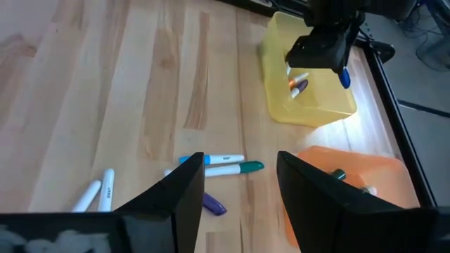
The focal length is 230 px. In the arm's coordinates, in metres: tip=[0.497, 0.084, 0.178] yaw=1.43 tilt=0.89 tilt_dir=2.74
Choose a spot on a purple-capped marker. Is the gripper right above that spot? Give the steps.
Purple-capped marker: pixel (211, 204)
Spot straight below the gripper: (184, 212)
Offset right in the picture: about 0.031 m
Offset up in the picture: about 0.010 m
Picture right, in the arm's axes = (cos(yaw), sin(yaw)) = (cos(1.43), sin(1.43)) = (0.140, 0.990)
Picture up, in the arm's axes = (-sin(yaw), cos(yaw)) = (-0.990, 0.140)
Move = offset right * picture right + offset up * picture up = 0.031 * (0.140, 0.990) + 0.010 * (-0.990, 0.140) = (-0.006, 0.032) m
Target = tip + move = (0.497, 0.084) + (-0.006, 0.032) = (0.491, 0.116) m
Length of the move = sqrt((-0.006)^2 + 0.032^2) = 0.033 m
Lined up (within 0.02 m)? 0.033 >= 0.02, so no
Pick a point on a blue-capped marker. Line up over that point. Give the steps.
Blue-capped marker: pixel (213, 159)
Spot straight below the gripper: (184, 212)
Offset right in the picture: about 0.030 m
Offset up in the picture: about 0.066 m
Picture right, in the arm's axes = (cos(yaw), sin(yaw)) = (cos(1.43), sin(1.43)) = (0.140, 0.990)
Picture up, in the arm's axes = (-sin(yaw), cos(yaw)) = (-0.990, 0.140)
Move = offset right * picture right + offset up * picture up = 0.030 * (0.140, 0.990) + 0.066 * (-0.990, 0.140) = (-0.061, 0.039) m
Target = tip + move = (0.497, 0.084) + (-0.061, 0.039) = (0.436, 0.123) m
Length of the move = sqrt((-0.061)^2 + 0.039^2) = 0.072 m
Lined up before moving (within 0.02 m)? 0.072 >= 0.02, so no
